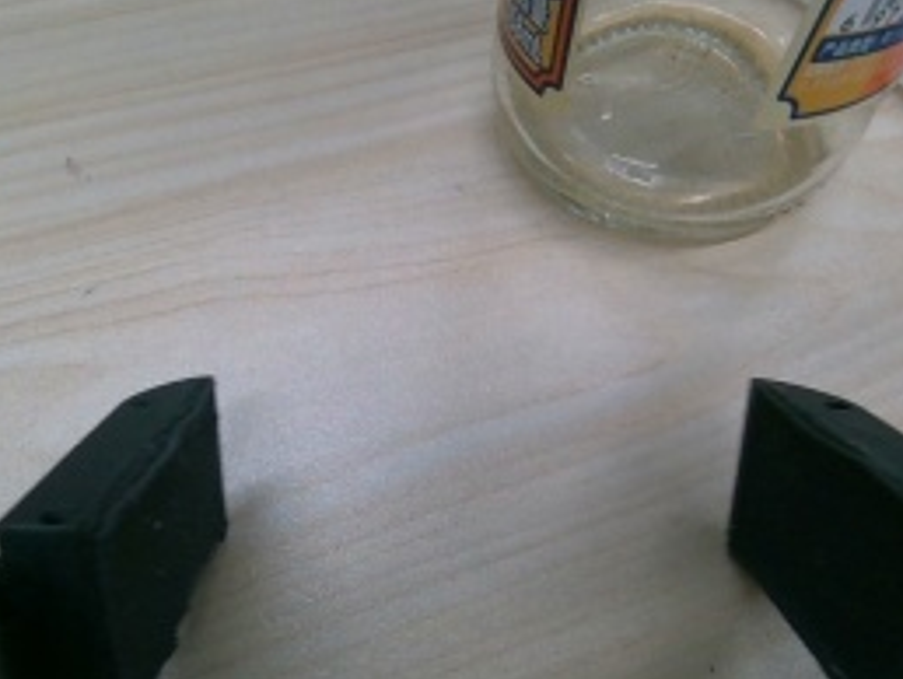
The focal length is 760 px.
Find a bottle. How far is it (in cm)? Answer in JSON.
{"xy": [691, 85], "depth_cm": 14.5}
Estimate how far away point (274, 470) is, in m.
0.11
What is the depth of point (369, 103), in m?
0.15
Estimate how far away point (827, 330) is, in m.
0.12
